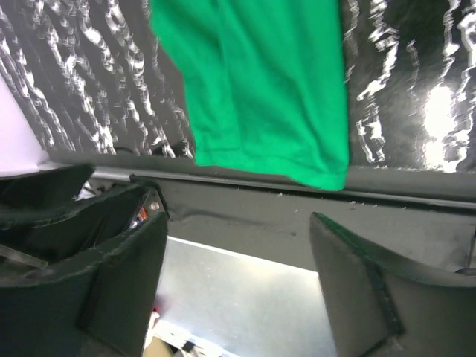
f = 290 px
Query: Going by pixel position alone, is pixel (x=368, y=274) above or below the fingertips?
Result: below
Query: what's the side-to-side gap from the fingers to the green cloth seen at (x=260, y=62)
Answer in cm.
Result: 2.1 to the right
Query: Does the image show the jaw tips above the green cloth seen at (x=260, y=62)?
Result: no
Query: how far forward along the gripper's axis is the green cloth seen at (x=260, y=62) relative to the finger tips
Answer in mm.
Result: 174
